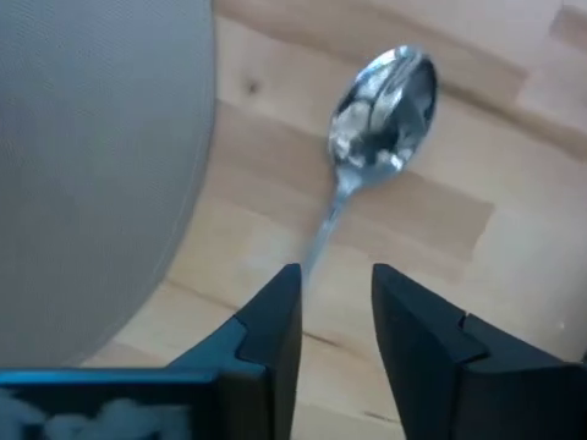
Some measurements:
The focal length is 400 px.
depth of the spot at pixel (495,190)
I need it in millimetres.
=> 182mm
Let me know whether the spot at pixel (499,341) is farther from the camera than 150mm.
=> no
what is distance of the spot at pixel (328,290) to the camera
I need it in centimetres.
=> 19.8cm
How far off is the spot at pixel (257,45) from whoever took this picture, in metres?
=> 0.169m
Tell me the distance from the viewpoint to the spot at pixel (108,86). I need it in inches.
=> 6.9in
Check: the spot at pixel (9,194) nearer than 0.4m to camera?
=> yes
